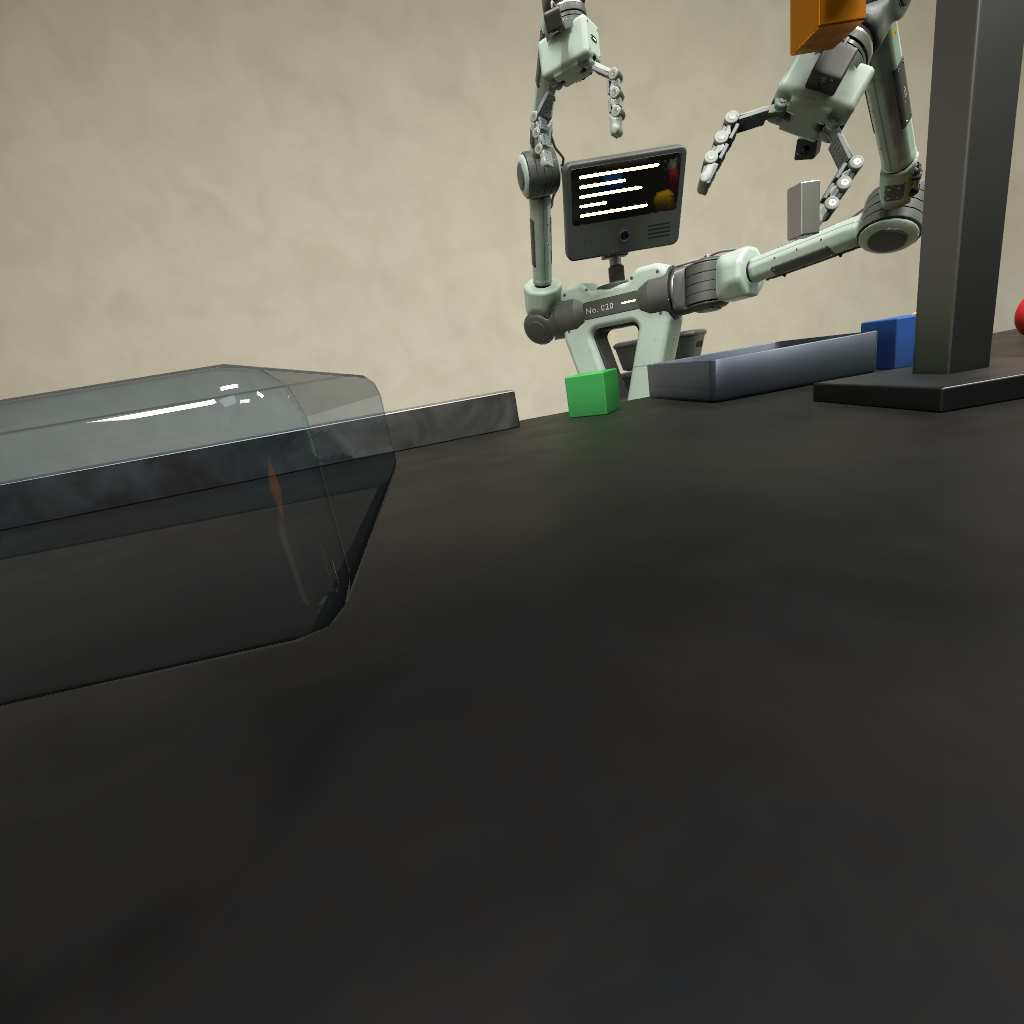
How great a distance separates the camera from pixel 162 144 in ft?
10.94

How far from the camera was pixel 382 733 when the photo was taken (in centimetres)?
12.1

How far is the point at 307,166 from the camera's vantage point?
350.0 cm

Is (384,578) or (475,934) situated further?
(384,578)

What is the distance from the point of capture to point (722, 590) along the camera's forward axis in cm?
16.1

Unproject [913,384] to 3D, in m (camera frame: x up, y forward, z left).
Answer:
(0.097, 0.372, -0.305)

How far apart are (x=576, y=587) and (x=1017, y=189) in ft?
19.98

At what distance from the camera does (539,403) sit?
13.780ft

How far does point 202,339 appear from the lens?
3.67m

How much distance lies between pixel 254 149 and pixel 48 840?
14.914 feet

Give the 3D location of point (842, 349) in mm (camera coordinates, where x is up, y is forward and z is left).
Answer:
(193, 584, -393)

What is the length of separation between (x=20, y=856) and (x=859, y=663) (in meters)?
0.19

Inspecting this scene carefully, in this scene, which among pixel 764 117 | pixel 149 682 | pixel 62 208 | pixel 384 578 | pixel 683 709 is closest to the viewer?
pixel 683 709

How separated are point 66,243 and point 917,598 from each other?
16.166 ft

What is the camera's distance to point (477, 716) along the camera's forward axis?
0.399 ft

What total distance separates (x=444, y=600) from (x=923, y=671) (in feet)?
0.47

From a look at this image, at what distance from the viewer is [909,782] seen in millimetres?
86

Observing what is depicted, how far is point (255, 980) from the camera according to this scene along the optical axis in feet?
0.24

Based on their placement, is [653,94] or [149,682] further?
[653,94]

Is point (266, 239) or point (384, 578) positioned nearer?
point (384, 578)

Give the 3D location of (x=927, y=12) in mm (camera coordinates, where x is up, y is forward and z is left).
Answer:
(3975, 3905, -3307)

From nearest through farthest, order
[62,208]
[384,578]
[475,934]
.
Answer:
[475,934] → [384,578] → [62,208]

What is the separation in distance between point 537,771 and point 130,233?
185.73 inches
